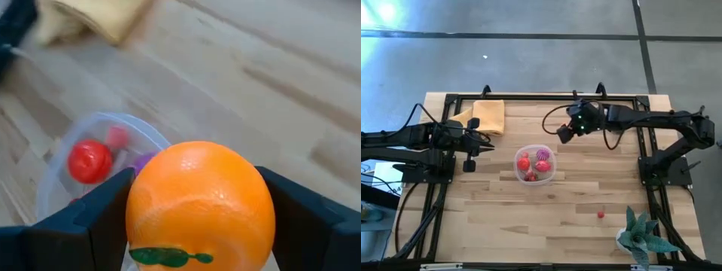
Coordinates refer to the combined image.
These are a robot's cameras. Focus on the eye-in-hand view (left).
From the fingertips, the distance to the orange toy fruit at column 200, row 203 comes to 39 millimetres.
